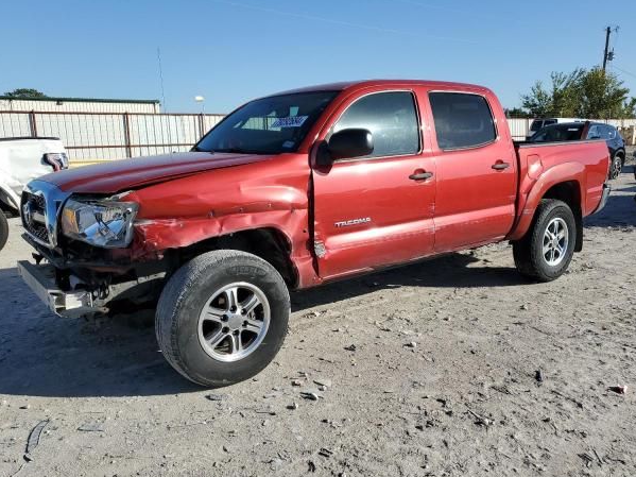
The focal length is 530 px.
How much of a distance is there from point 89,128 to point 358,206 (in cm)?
1641

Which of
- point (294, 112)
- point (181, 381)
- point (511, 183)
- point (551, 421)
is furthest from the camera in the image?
point (511, 183)

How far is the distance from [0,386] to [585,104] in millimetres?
53369

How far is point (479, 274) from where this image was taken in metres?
5.83

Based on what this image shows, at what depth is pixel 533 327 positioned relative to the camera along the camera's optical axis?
4.23 m

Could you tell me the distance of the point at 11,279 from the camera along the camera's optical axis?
18.5 feet

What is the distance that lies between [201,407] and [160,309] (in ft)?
2.02

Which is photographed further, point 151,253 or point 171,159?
point 171,159

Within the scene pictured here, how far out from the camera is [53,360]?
374 cm

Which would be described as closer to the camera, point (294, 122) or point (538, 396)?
point (538, 396)

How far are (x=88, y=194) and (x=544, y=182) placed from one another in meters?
4.11

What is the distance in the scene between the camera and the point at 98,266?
3107 mm

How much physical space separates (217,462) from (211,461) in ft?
0.10

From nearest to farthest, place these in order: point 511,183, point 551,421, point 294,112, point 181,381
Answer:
point 551,421 < point 181,381 < point 294,112 < point 511,183

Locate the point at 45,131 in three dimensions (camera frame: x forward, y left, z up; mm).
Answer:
(16967, 8762, 3444)

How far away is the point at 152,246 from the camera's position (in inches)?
119

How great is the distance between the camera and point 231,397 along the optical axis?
3.21 m

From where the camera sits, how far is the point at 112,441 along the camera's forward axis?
2.76 meters

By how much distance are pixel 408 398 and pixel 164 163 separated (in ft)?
7.42

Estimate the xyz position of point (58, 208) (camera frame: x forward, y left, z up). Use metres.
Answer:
(3.24, 1.59, 0.18)

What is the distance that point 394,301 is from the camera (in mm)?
4931

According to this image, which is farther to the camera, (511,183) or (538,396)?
(511,183)

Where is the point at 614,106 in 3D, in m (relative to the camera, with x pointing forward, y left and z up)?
(46.92, -26.23, 11.66)
